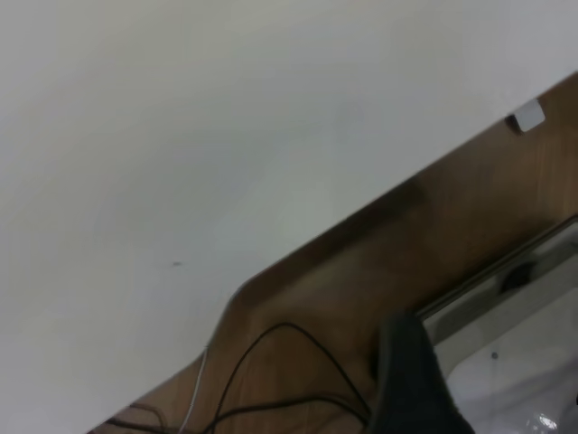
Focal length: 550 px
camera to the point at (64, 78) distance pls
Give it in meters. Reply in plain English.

The range from the camera to the point at (64, 78) is 0.378m.

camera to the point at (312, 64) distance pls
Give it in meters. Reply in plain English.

The range from the camera to the point at (312, 64) is 0.381m.

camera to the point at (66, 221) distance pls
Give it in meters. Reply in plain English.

The range from the camera to the point at (66, 221) is 0.361m.

